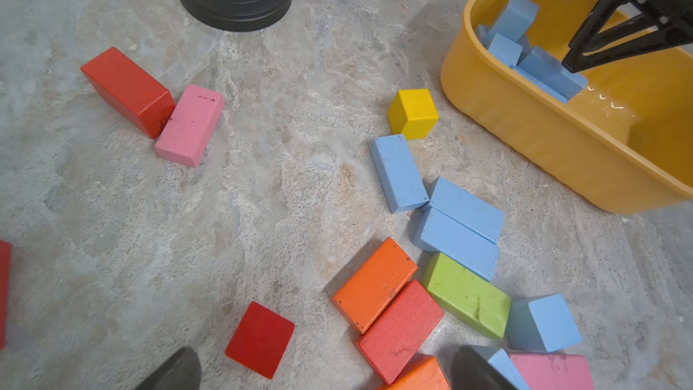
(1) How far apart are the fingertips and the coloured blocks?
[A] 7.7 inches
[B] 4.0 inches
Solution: [B] 4.0 inches
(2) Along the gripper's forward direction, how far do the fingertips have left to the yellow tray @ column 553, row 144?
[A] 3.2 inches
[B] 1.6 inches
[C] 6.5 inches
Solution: [C] 6.5 inches
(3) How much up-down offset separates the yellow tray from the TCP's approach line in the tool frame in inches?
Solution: up by 0.4 inches
